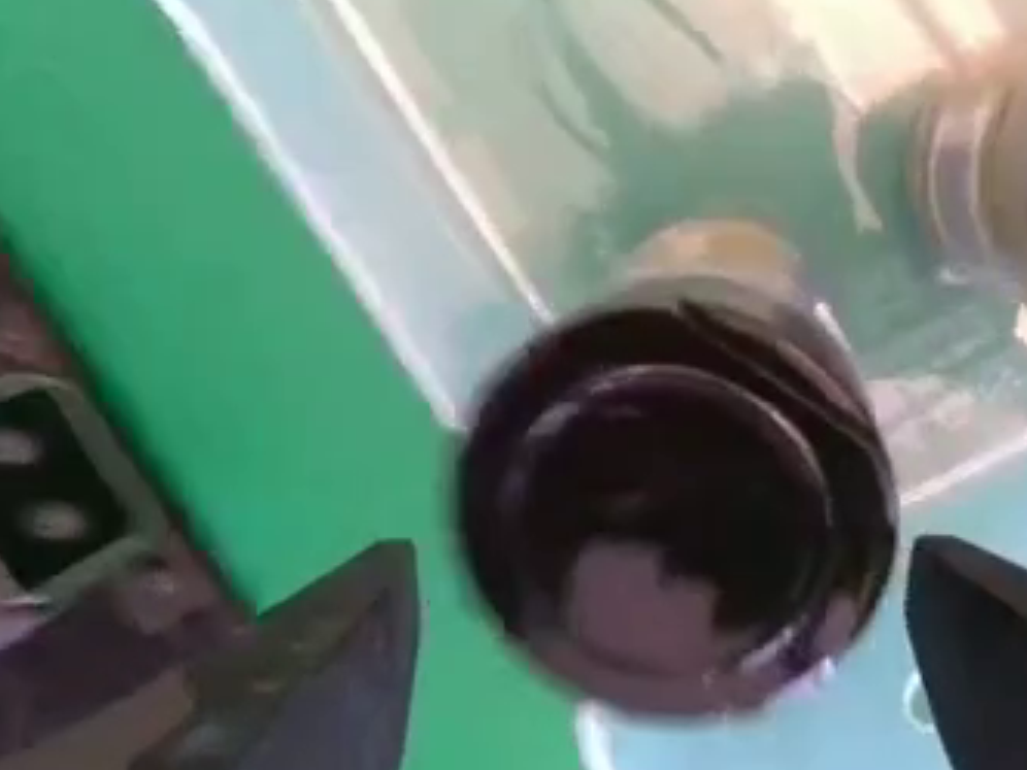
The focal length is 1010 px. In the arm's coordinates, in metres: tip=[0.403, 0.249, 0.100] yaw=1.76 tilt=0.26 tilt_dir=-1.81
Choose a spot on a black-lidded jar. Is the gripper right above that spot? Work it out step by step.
Black-lidded jar: at (672, 477)
Going straight down, the gripper lands at: (670, 578)
Gap right in the image: about 0.002 m
Gap up in the image: about 0.015 m
Image right, in the arm's axes = (cos(yaw), sin(yaw)) = (cos(1.76), sin(1.76)) = (-0.188, 0.982)
Image up, in the arm's axes = (-sin(yaw), cos(yaw)) = (-0.982, -0.188)
Move = gap right * image right + gap up * image up = 0.002 * (-0.188, 0.982) + 0.015 * (-0.982, -0.188) = (-0.015, -0.001) m
Goal = tip + move = (0.403, 0.249) + (-0.015, -0.001) = (0.388, 0.248) m
Distance to move = sqrt((-0.015)^2 + (-0.001)^2) = 0.015 m
Lined up (within 0.02 m)? 0.015 < 0.02, so yes
